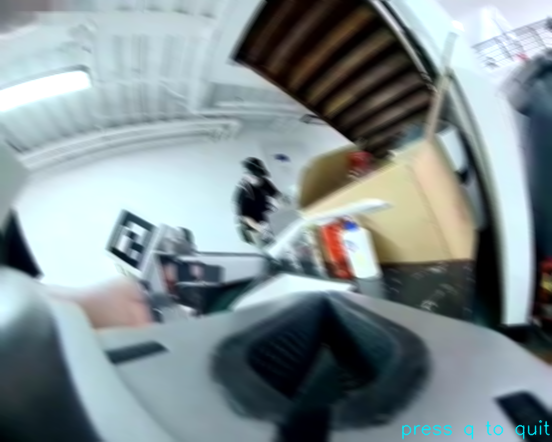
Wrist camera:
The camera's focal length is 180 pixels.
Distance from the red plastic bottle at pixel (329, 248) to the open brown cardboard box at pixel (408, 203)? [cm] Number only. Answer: 27.5
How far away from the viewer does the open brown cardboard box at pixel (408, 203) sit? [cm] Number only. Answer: 34.0
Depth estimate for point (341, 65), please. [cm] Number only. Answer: 133.4
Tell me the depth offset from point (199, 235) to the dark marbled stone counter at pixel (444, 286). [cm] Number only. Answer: -220.2
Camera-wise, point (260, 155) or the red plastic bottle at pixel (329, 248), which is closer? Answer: red plastic bottle at pixel (329, 248)
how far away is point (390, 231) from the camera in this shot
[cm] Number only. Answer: 41.7
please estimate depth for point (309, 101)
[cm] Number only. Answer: 184.6
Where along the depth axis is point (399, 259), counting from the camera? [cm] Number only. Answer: 43.3
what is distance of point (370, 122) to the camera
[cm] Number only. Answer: 195.7
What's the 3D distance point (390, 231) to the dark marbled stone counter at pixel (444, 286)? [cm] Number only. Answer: 19.8
